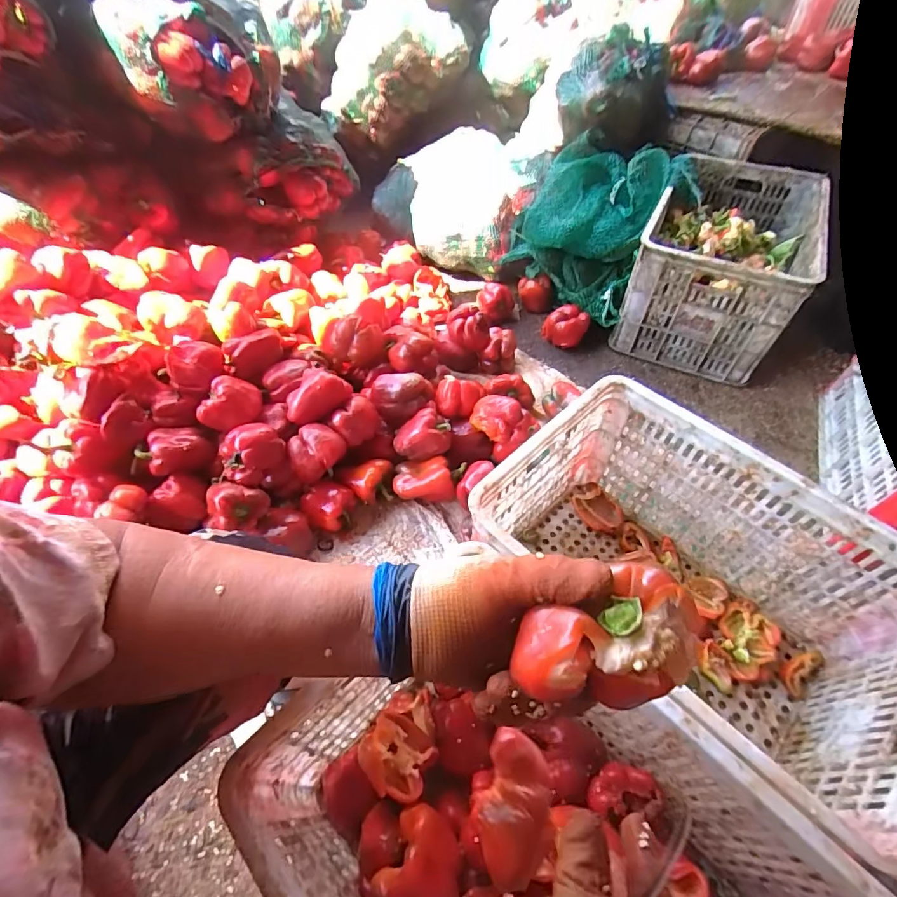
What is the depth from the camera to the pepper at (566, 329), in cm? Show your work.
Opposite edges: (577, 306), (551, 345)
Actual size across the view ~ 12.1 cm
Apparent size = sqrt((577 - 551)**2 + (345 - 306)**2) = 47 px
Focal length ~ 460 px
Distance from the camera = focal length * actual size / apparent size = 460 * 12.1 / 47 = 118.4 cm
